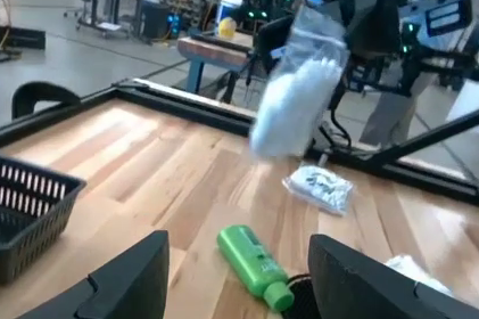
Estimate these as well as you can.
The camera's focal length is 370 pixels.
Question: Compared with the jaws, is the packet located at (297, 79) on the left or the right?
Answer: right

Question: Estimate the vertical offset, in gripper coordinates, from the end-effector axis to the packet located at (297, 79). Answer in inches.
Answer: 1.6 up

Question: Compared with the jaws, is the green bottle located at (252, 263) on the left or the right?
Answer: right

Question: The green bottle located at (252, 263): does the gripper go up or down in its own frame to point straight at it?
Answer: down

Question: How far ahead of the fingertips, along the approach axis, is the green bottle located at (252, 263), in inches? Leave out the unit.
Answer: 7.8

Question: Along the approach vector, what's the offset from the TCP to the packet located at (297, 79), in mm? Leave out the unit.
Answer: 161

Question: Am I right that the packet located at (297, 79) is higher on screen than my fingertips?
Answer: yes

